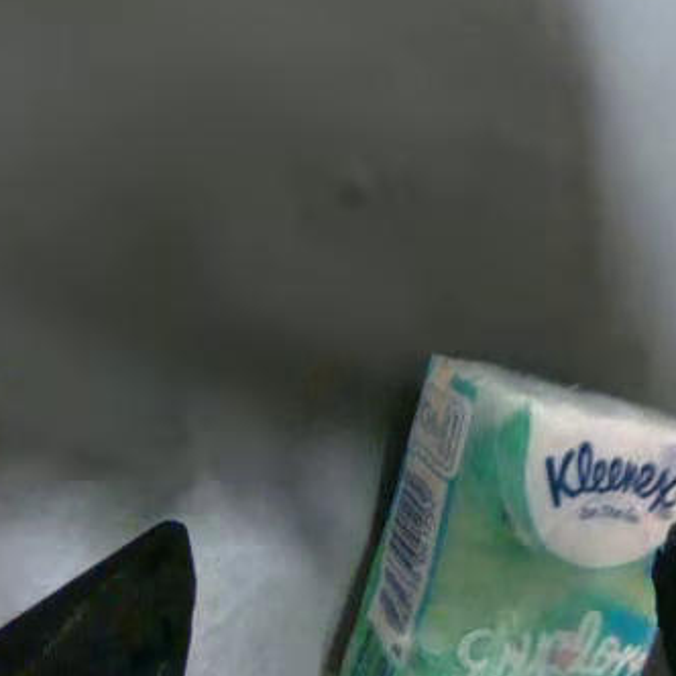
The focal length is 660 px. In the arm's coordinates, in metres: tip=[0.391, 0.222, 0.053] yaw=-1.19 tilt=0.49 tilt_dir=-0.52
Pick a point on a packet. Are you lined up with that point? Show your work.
Packet: at (552, 477)
Going straight down, the gripper lands at: (352, 484)
Offset right in the image: about 0.021 m
Offset up in the image: about 0.011 m
Image right, in the arm's axes = (cos(yaw), sin(yaw)) = (cos(-1.19), sin(-1.19)) = (0.372, -0.928)
Image up, in the arm's axes = (-sin(yaw), cos(yaw)) = (0.928, 0.372)
Move = offset right * image right + offset up * image up = 0.021 * (0.372, -0.928) + 0.011 * (0.928, 0.372) = (0.018, -0.015) m
Target = tip + move = (0.391, 0.222) + (0.018, -0.015) = (0.409, 0.207) m
Distance to move = sqrt(0.018^2 + (-0.015)^2) = 0.023 m
Lined up (within 0.02 m)? 0.023 >= 0.02, so no
